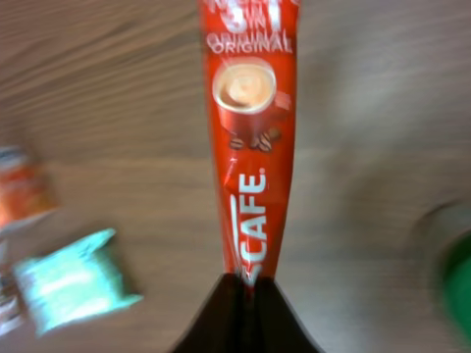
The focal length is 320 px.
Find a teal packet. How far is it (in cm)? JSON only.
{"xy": [74, 283], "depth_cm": 29.9}
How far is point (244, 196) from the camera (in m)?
0.08
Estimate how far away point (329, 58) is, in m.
0.23
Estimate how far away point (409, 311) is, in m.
0.23
